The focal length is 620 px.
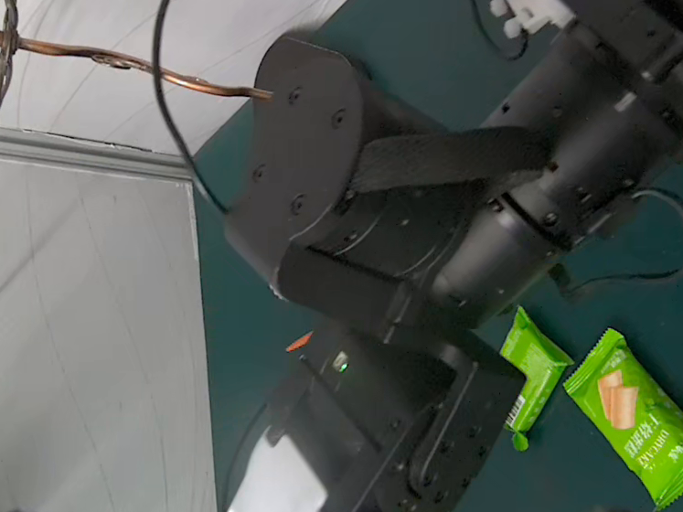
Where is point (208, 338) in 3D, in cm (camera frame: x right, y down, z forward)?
(-18.0, 10.2, 83.1)

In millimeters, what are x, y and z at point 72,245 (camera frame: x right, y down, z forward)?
(-372, -15, 825)

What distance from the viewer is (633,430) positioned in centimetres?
38.3

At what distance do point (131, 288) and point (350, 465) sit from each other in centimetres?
71.2

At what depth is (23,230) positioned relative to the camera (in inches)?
31.10

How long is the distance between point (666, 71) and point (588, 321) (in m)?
0.269

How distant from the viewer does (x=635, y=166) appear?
0.677 ft

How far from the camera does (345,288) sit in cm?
20.0

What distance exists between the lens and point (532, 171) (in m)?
0.206

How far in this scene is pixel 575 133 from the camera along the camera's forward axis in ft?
0.674

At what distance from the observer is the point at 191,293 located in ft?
3.001

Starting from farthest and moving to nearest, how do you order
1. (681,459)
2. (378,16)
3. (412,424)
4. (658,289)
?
(378,16), (658,289), (681,459), (412,424)

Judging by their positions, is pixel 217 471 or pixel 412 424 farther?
pixel 217 471

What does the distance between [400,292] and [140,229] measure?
0.751 meters

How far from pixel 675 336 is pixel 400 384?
24.8 cm

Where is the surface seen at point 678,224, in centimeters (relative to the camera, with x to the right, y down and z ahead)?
(20.4, -1.9, 39.1)

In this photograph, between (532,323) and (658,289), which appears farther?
(532,323)

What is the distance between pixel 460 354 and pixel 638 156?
8.3 cm

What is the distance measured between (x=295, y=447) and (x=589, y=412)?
25.4cm

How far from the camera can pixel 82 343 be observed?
0.808 m

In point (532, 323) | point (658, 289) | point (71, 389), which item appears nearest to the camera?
point (658, 289)

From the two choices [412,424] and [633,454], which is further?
[633,454]

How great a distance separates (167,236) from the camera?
0.909 meters
